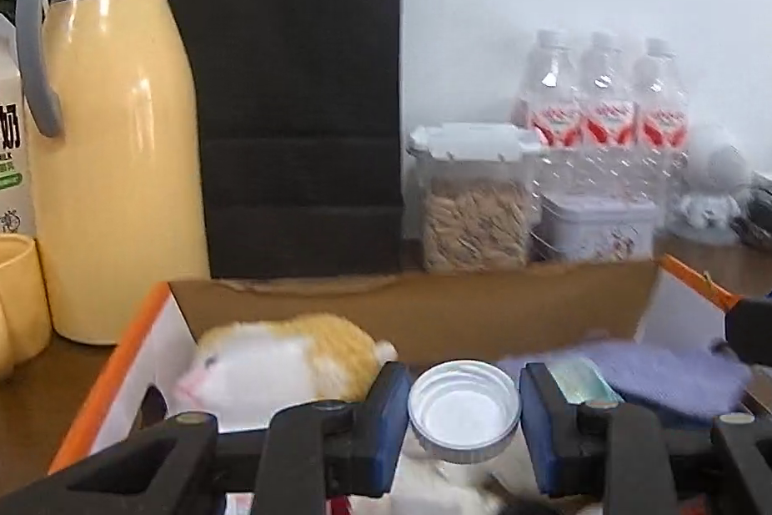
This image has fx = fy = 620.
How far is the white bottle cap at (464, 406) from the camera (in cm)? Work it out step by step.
Physical size ≈ 2.4 cm
Endpoints: (464, 361), (464, 465)
Apparent size = 465 - 361 = 104 px
Depth = focal length · physical size / apparent size = 620 · 2.4 / 104 = 14.3 cm
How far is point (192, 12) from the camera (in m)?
0.490
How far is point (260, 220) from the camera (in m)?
0.538
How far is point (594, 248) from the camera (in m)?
0.577
